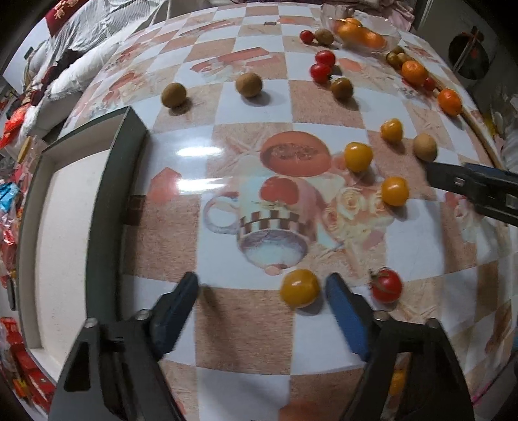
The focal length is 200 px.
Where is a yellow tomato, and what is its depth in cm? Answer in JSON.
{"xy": [299, 287], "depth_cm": 10.3}
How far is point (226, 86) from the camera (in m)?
0.17
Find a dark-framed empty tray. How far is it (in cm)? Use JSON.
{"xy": [120, 181], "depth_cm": 13.0}
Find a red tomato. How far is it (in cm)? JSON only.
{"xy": [387, 286], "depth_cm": 10.0}
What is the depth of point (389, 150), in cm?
13.9
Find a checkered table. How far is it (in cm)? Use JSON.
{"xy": [246, 107], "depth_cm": 15.7}
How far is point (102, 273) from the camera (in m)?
0.11
